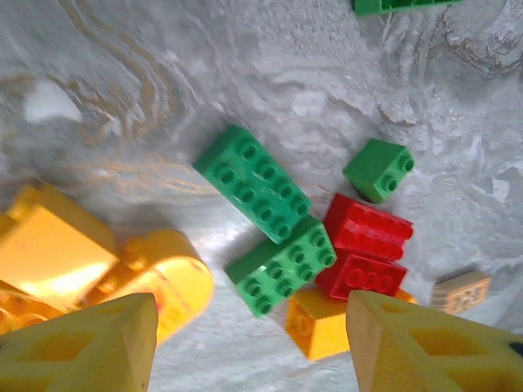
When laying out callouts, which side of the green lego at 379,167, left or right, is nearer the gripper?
Left.
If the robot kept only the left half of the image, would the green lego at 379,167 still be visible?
No.
